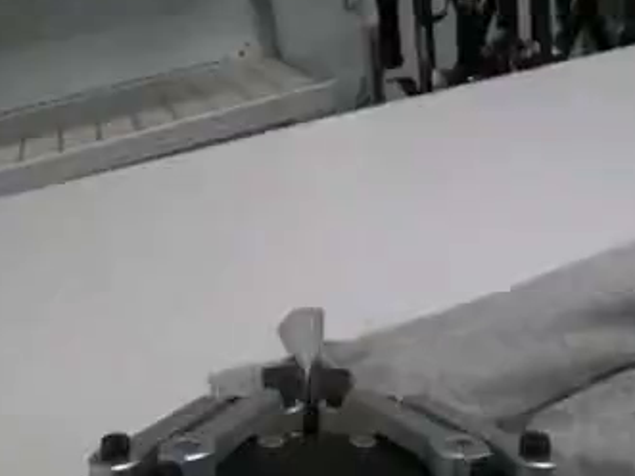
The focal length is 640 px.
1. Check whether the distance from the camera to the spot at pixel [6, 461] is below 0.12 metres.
no
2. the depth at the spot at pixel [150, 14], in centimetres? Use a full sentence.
From the lens, the spot at pixel [150, 14] is about 118.9 centimetres away.
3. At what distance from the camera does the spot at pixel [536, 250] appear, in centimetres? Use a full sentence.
The spot at pixel [536, 250] appears at a camera distance of 34.3 centimetres.
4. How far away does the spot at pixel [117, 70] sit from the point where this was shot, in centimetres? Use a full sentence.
The range from the camera to the spot at pixel [117, 70] is 120.3 centimetres.
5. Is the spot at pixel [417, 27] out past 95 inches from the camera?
no
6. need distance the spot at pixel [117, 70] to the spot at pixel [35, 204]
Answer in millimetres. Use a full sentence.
The vector from the spot at pixel [117, 70] to the spot at pixel [35, 204] has a length of 774 millimetres.
